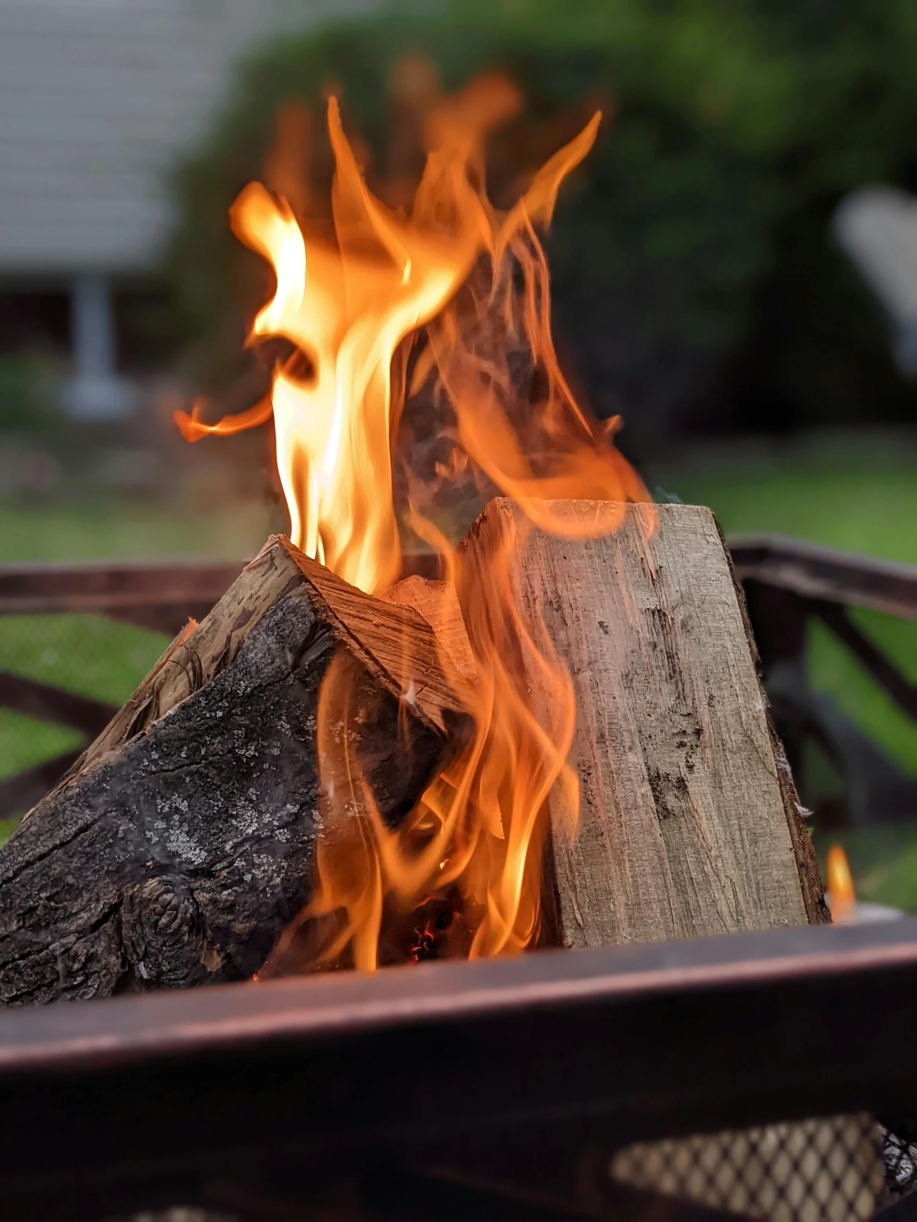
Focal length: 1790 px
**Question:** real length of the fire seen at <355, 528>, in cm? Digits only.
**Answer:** 48.3

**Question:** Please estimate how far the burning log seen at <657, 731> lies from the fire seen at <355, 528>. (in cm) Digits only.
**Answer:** 23.7

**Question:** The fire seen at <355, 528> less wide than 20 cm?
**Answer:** no

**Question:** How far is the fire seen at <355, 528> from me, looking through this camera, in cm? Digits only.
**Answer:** 103.3

